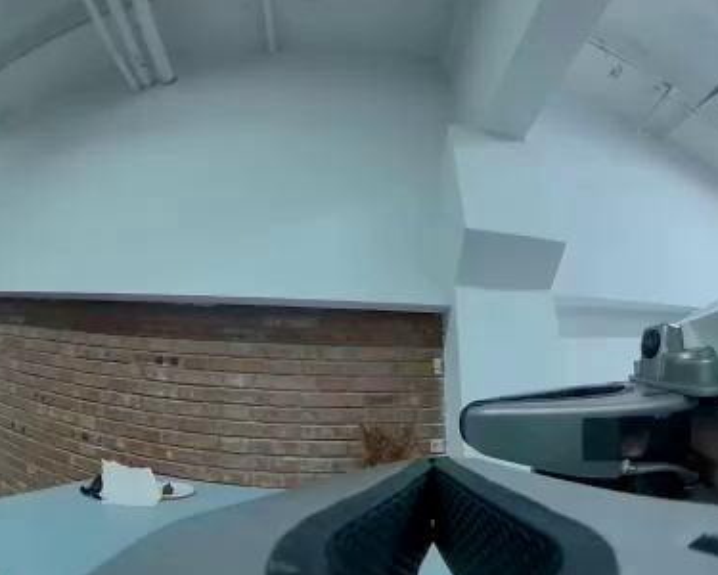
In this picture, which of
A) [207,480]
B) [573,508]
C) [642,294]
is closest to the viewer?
[573,508]

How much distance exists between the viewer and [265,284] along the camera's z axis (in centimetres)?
105.0

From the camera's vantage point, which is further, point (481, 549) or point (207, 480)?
point (207, 480)

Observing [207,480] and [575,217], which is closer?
[207,480]

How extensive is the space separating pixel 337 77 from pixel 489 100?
93.6 centimetres

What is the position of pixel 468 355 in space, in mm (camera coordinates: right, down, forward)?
(357, 225, 890)

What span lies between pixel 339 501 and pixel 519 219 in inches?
41.76

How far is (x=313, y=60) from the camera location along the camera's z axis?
1.609 metres

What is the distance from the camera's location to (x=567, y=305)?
1.065 metres

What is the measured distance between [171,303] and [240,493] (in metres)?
0.793

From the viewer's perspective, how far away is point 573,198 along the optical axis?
4.027ft

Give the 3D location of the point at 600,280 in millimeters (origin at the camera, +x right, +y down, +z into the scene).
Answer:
(1087, -56, 1036)

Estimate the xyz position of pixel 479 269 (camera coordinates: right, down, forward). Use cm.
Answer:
(42.0, -7.1, 95.9)

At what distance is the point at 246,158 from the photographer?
128.2cm

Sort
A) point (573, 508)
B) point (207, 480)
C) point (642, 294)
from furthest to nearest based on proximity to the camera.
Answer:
1. point (642, 294)
2. point (207, 480)
3. point (573, 508)

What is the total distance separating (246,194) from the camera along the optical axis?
1.202 m

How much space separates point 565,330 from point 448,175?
0.868 m

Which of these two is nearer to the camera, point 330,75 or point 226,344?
point 226,344

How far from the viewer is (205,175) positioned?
4.103 feet

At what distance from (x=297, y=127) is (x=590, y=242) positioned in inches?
60.22

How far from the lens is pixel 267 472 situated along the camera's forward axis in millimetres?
930

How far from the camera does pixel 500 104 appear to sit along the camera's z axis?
1005mm

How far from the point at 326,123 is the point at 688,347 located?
1.562 m
